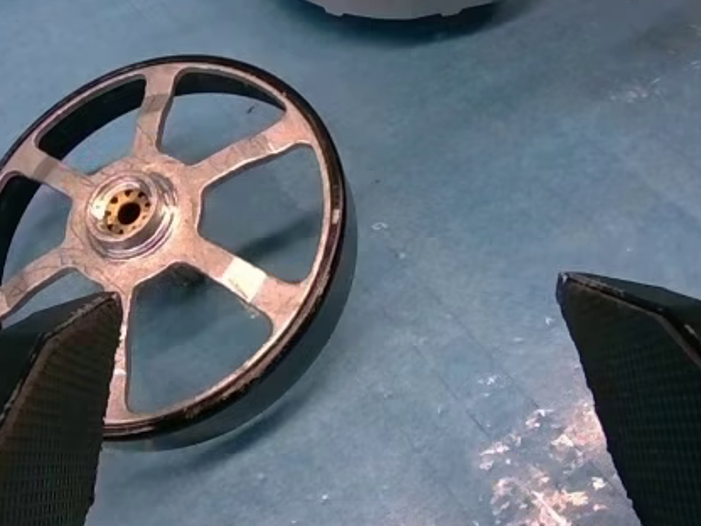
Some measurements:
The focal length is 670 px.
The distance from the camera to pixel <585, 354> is 10.4 centimetres.
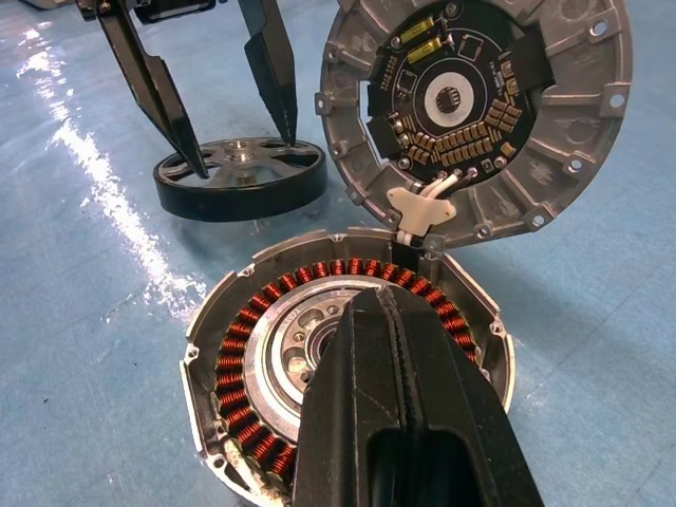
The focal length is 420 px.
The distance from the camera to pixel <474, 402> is 6.5 centimetres.
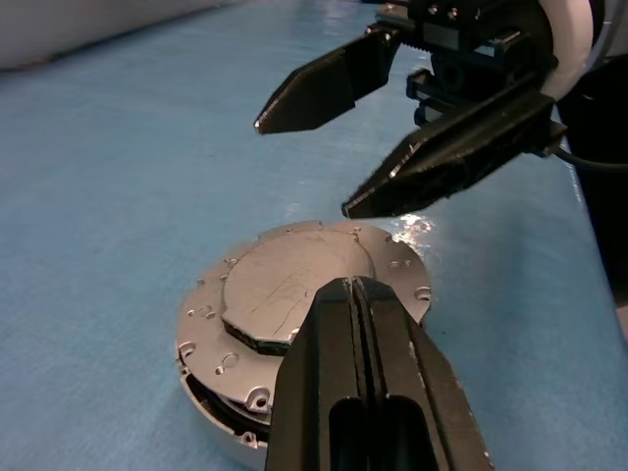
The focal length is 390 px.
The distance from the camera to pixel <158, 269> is 20.8 centimetres.
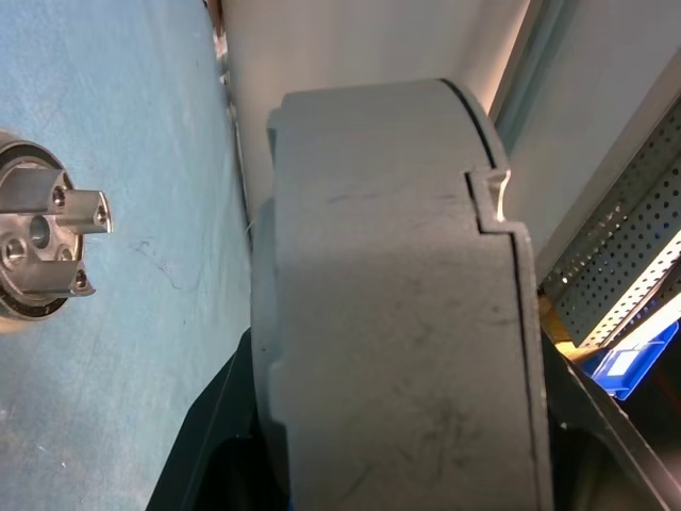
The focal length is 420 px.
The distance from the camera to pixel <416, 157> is 6.8 centimetres.
